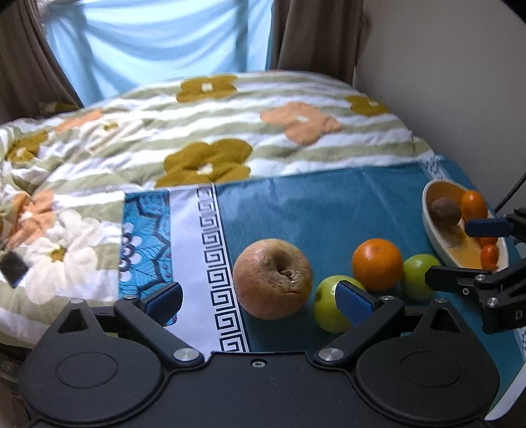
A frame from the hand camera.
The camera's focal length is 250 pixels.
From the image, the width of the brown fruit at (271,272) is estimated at 6.8 centimeters.
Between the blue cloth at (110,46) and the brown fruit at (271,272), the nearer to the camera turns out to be the brown fruit.
